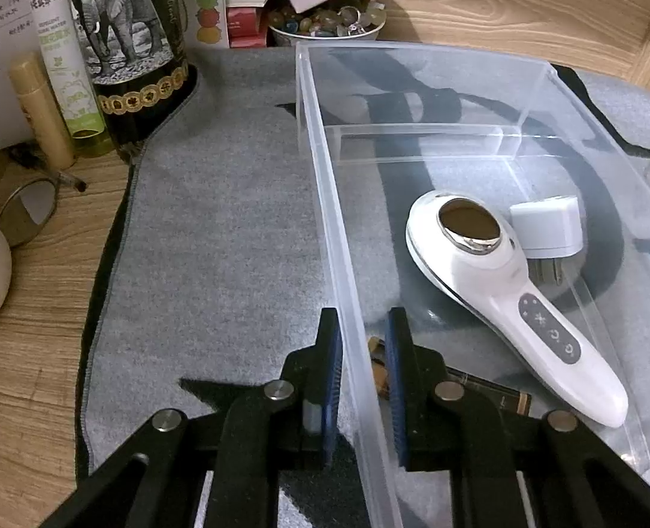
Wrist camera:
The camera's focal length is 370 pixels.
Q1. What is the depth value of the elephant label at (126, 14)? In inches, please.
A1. Depth: 5.7 in.

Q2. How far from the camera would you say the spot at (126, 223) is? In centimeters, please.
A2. Roughly 19.9 cm.

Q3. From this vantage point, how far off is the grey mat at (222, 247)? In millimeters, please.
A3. The camera is 191 mm from the grey mat at (222, 247).

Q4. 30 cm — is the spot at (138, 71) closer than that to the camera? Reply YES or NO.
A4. YES

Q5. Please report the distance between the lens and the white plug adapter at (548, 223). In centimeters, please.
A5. About 15.9 cm.

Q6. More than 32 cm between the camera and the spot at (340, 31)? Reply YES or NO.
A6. NO

